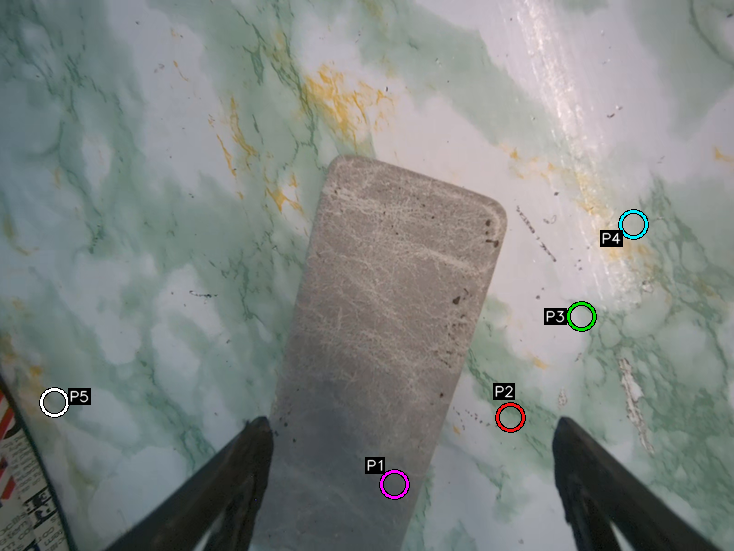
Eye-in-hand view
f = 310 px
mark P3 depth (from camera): 127 millimeters
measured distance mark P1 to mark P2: 62 millimeters
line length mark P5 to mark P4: 313 millimeters
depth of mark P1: 123 millimeters
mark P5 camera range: 205 millimeters
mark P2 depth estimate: 143 millimeters
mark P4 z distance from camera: 115 millimeters
